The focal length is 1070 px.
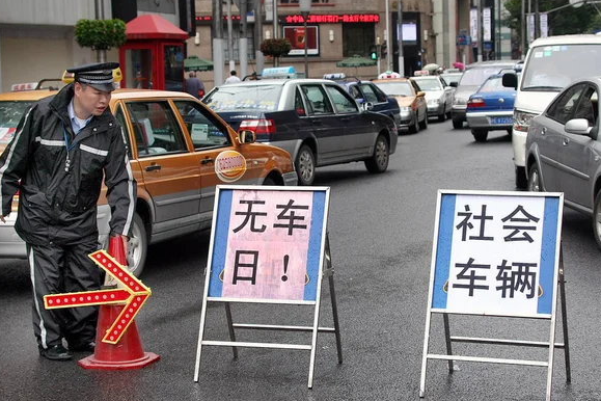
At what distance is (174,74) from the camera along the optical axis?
25.7 m

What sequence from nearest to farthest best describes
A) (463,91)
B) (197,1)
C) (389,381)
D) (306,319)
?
(389,381), (306,319), (463,91), (197,1)

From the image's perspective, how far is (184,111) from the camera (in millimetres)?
10152

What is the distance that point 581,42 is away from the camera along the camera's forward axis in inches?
606

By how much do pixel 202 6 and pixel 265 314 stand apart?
2518 inches

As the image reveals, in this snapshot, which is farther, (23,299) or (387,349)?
(23,299)

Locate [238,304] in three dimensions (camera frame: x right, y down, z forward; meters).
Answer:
(-0.49, 0.82, 8.40)

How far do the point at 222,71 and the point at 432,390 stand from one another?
22.2 metres

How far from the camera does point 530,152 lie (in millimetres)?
12450

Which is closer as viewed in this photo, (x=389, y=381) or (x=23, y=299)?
(x=389, y=381)

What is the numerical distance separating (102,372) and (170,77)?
19548 millimetres

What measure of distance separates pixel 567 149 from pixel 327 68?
201 feet

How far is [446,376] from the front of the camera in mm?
6196

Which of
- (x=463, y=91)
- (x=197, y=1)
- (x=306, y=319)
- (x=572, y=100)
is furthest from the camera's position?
(x=197, y=1)

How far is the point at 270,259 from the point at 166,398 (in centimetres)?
103

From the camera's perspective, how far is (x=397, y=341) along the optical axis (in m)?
7.00

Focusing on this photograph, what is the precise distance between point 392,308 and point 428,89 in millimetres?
27531

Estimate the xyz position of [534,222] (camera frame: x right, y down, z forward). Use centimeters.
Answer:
(129, 12, 590)

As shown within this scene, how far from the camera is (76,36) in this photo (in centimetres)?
2325

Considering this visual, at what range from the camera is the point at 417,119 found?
98.6 feet

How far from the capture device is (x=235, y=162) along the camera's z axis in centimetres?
1059

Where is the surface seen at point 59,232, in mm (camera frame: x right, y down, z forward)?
(-1484, 195, 6588)

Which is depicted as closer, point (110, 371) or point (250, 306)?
point (110, 371)
